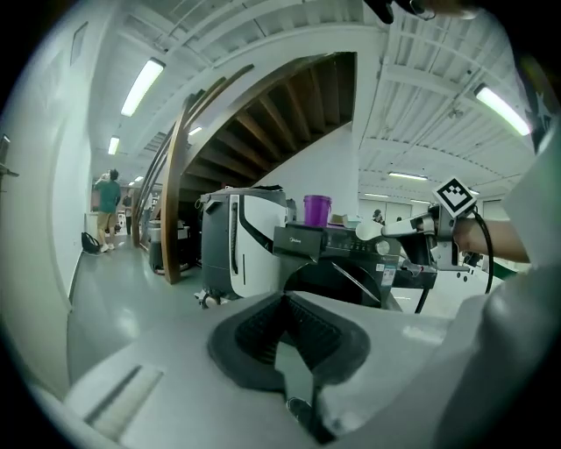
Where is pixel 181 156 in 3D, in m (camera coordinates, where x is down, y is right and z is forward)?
(-0.788, -1.142, 1.187)

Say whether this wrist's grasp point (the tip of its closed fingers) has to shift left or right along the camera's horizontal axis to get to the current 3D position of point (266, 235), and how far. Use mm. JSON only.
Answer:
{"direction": "left", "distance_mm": 119}

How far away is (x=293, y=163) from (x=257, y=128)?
0.886m

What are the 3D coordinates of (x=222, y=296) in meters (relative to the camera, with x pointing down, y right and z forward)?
(0.612, -0.512, 1.004)

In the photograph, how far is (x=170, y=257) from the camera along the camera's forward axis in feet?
4.051

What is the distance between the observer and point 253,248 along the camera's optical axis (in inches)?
35.85

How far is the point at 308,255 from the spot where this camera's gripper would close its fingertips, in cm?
41.4

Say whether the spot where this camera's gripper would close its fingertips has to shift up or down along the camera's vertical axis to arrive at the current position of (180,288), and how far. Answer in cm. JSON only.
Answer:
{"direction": "down", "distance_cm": 65.2}

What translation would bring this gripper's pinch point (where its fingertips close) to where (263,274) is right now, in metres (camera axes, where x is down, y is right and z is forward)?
(0.294, -0.140, 0.808)

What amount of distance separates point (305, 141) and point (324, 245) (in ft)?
6.377

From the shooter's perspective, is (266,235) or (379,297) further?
(266,235)

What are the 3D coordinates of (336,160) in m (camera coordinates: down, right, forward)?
(-1.058, 0.871, 1.909)

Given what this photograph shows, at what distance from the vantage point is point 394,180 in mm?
3408

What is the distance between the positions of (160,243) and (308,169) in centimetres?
236.3

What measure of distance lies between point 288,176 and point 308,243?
5.980ft

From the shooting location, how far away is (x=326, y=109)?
1406 mm

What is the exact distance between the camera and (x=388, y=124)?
1.567 metres

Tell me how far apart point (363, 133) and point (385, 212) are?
4.084 meters

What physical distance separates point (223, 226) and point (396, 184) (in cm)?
536.7

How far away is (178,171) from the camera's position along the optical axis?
1202 millimetres

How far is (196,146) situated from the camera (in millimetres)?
1139

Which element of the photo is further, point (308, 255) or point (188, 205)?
point (188, 205)

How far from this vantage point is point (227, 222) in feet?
3.021

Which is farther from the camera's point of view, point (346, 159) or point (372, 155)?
point (372, 155)

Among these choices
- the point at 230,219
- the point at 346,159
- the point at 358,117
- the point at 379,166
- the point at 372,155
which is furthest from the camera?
the point at 379,166

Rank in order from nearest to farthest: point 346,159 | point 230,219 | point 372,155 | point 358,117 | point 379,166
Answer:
point 230,219 → point 358,117 → point 346,159 → point 372,155 → point 379,166

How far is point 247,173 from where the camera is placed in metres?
2.011
